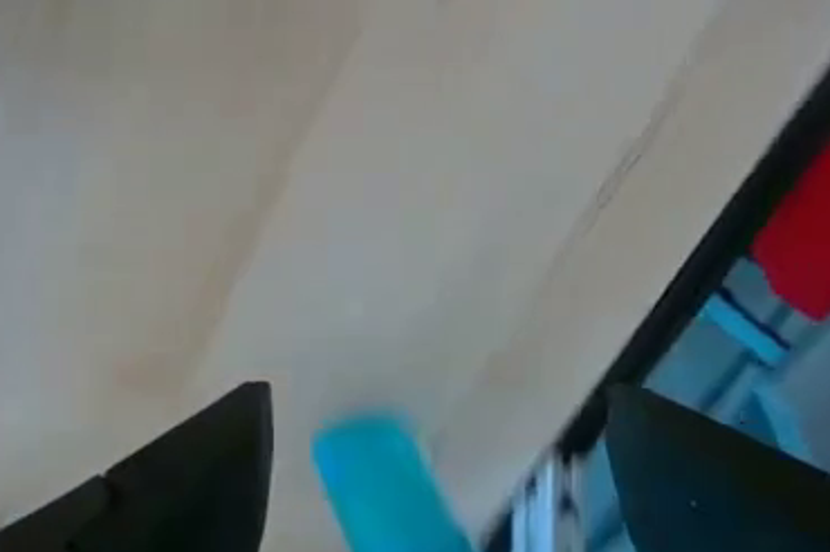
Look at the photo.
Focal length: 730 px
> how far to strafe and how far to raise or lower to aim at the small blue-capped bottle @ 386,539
0.6 cm left, 6.7 cm down
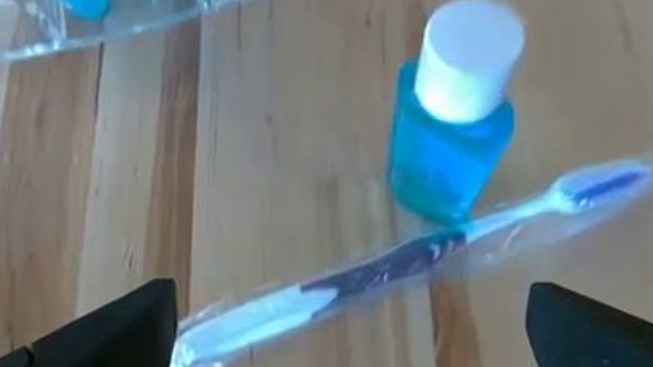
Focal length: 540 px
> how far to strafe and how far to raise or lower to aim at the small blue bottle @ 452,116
2.8 cm right, 3.4 cm up
